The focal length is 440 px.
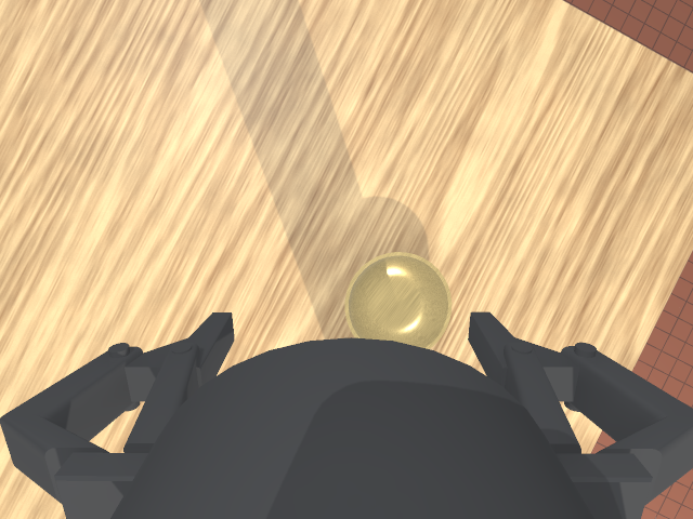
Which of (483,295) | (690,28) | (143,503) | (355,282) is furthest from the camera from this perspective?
(690,28)

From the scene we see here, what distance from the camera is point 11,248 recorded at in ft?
1.173

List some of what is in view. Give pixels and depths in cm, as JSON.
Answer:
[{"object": "bowl", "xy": [399, 301], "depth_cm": 37.3}]

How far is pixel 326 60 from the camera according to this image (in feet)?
1.206

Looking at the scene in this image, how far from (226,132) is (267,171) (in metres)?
0.047

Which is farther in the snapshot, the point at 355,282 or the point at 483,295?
the point at 483,295

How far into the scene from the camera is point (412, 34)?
371mm

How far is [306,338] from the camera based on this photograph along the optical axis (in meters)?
0.373

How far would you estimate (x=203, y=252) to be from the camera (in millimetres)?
366

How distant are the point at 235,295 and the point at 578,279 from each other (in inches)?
11.81

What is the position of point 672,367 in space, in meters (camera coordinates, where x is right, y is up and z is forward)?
(0.970, -0.320, 1.295)

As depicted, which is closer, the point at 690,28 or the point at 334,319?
the point at 334,319

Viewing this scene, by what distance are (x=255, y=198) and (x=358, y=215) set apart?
0.292 ft

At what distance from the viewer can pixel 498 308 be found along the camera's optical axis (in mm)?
382

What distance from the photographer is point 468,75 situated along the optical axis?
0.375m

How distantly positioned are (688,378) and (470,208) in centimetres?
135.5

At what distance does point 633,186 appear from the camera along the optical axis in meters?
0.386

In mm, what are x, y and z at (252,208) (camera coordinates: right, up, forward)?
(-79, 43, 368)
